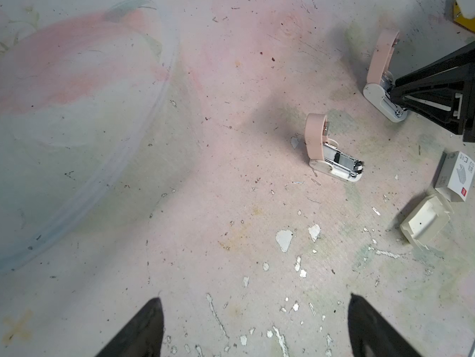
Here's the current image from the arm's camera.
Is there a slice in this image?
No.
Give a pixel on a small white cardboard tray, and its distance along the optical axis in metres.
(x=423, y=223), 0.285 metres
